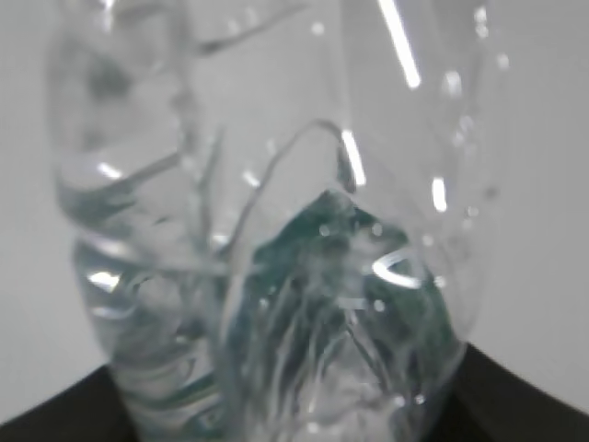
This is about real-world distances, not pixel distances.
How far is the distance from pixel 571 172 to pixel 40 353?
1.447ft

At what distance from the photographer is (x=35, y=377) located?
379 millimetres

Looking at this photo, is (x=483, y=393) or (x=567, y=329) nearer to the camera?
(x=483, y=393)

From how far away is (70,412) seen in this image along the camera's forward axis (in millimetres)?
66

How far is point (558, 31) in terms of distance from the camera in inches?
13.54

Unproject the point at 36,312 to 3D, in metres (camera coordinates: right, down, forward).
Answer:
(-0.215, 0.090, 0.377)

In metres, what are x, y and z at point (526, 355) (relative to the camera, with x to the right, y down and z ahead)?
(0.168, 0.110, 0.331)

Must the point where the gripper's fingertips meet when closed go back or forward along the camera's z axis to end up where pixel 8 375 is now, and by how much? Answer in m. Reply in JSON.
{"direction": "forward", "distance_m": 0.255}

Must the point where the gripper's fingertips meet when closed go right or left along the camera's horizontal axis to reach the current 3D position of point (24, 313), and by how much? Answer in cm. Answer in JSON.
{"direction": "left", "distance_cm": 22.3}

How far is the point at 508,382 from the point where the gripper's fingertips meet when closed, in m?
0.06

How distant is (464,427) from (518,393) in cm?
1.1

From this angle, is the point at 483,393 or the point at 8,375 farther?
the point at 8,375

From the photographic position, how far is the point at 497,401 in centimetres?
6.8

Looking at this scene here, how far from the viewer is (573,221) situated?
0.33m

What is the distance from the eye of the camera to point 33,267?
375mm

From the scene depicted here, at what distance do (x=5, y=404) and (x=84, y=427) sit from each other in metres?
0.40

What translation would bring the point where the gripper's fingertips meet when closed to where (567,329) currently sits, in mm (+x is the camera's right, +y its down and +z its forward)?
(193, 63, 202)

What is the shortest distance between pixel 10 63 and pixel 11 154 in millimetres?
72

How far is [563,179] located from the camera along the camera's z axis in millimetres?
332

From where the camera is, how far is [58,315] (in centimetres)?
38.1

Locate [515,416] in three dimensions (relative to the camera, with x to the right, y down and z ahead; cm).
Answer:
(3.1, 3.0, 6.4)

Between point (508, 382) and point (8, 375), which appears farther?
point (8, 375)

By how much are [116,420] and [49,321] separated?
0.37 metres

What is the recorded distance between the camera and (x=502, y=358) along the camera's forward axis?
13.41 inches
